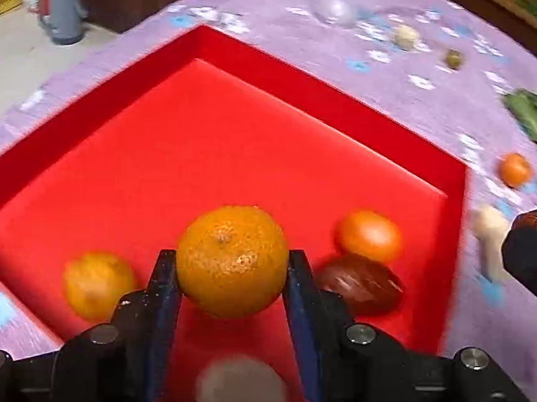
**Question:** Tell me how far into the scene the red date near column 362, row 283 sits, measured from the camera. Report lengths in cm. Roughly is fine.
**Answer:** approx. 17 centimetres

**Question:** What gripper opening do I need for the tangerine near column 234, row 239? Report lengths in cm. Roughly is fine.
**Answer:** approx. 3 centimetres

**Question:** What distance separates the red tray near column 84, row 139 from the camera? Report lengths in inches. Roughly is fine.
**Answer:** approx. 9 inches

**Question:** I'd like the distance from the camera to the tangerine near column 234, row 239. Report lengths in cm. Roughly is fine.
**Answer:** approx. 11 centimetres

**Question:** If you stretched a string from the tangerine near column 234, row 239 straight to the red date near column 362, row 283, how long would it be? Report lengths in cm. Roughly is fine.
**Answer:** approx. 10 centimetres

